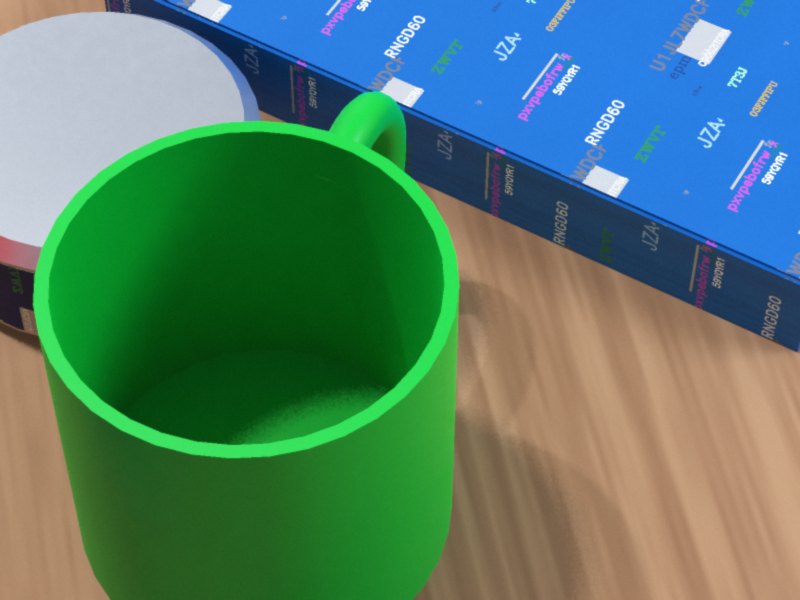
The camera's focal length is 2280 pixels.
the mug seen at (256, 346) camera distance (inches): 21.7
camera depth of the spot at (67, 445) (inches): 18.8
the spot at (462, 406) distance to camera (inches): 21.6
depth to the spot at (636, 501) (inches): 20.9
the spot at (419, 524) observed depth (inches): 19.4
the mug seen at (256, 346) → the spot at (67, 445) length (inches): 3.3
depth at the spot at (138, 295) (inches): 20.3
